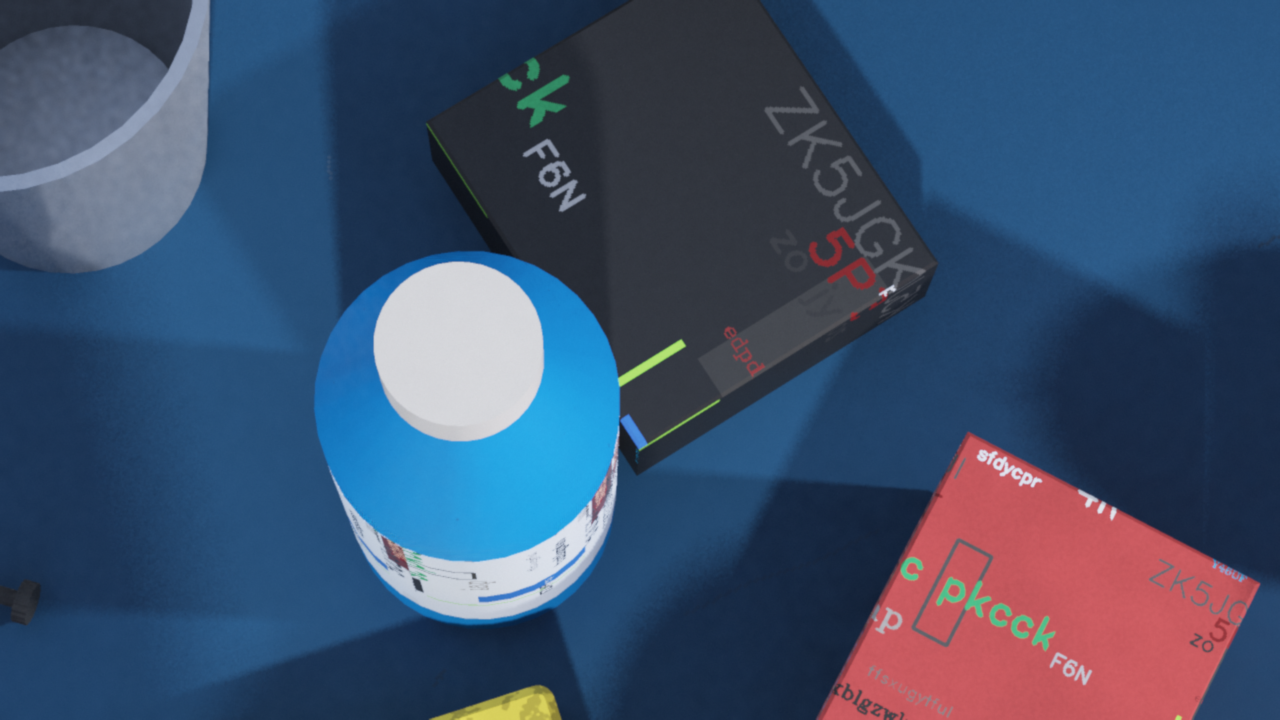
The distance between the lens and pixel column 959, row 702 is 634 mm.
Of the box @ column 686, row 207 and the bottle @ column 472, row 436, the one with the larger depth is the box.
Looking at pixel column 312, row 392 and pixel column 193, row 24, what sits nearer the lens is pixel column 193, row 24.
Checking pixel column 18, row 311 against pixel column 355, row 394, the one with less depth is pixel column 355, row 394.
Seen from the camera, pixel column 1150, row 660 lies at a depth of 636 mm.
Pixel column 698, row 327 appears at a camera distance of 684 mm.
